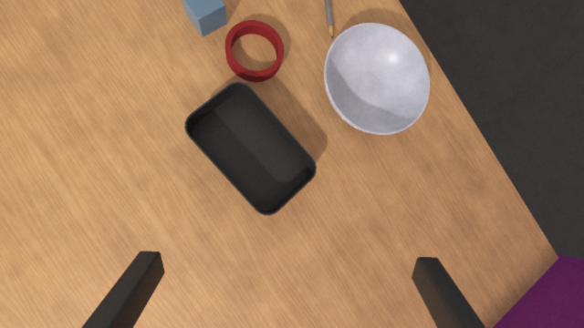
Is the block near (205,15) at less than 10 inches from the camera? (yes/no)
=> no
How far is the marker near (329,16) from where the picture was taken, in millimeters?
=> ~459 millimeters
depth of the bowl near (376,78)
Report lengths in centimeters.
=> ~47.5 centimeters
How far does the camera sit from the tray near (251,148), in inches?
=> ~16.5 inches
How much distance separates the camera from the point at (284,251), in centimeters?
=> ~41.8 centimeters
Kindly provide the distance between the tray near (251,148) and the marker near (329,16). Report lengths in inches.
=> ~10.8 inches
